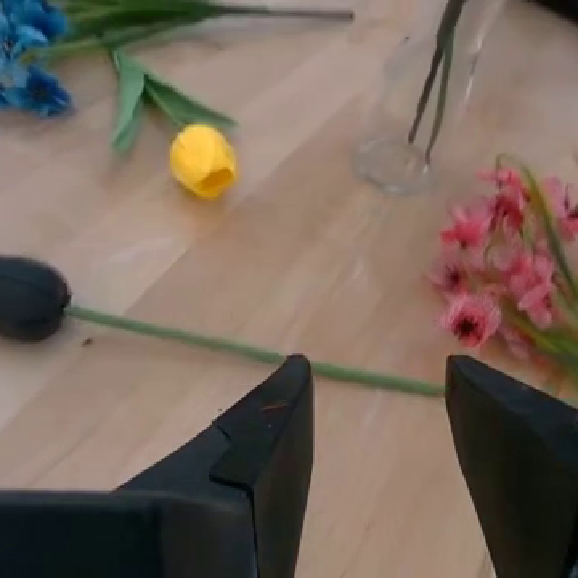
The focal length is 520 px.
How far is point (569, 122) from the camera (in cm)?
41.6
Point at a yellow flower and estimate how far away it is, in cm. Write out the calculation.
Location: (204, 170)
Edge pixels: (177, 135), (228, 186)
Size in pixels = sqrt((228 - 177)^2 + (186 - 135)^2) = 72 px
Physical size ≈ 3.8 cm
Depth = focal length * physical size / size in pixels = 520 * 3.8 / 72 = 27.4 cm
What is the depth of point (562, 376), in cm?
27.4
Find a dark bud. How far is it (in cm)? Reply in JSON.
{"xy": [8, 289], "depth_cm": 20.4}
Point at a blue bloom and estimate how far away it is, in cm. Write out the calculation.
Location: (40, 97)
Edge pixels: (25, 110), (57, 80)
Size in pixels = sqrt((57 - 25)^2 + (110 - 80)^2) = 44 px
Physical size ≈ 2.5 cm
Depth = focal length * physical size / size in pixels = 520 * 2.5 / 44 = 29.5 cm
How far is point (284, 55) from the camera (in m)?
0.38
